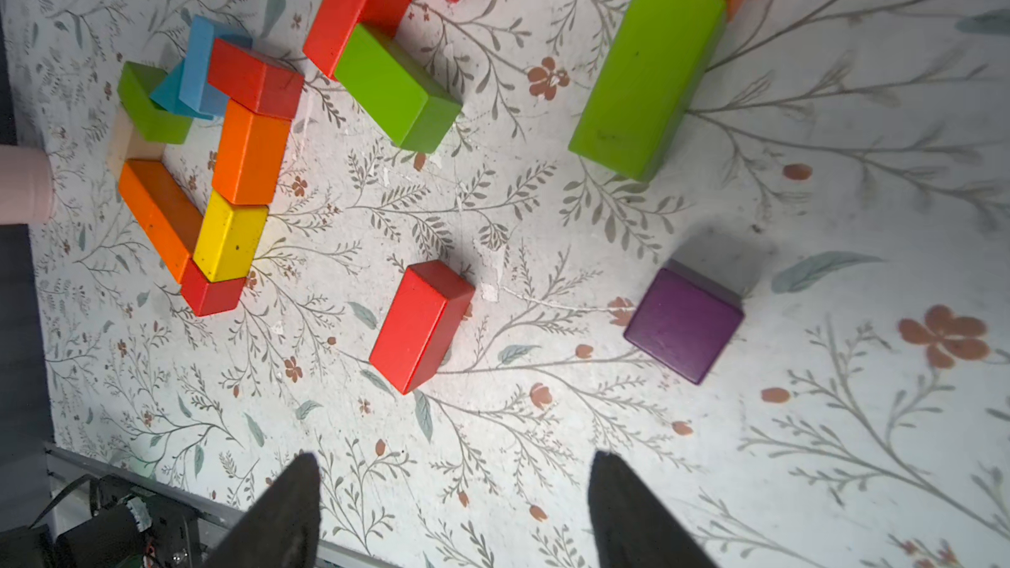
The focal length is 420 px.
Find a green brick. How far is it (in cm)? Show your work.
Position in the image: (389, 83)
Edges: (346, 45), (441, 137)
Apparent span = √((441 − 346)² + (137 − 45)²) = 132 px
Real span ≈ 6.6 cm
Distance from the camera = focal length × real span / apparent span = 420 × 6.6 / 132 = 21.0 cm
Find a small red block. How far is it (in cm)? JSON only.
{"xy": [432, 299], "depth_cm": 20.5}
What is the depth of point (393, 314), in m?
0.217
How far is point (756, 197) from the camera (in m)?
0.160
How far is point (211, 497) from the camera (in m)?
0.375
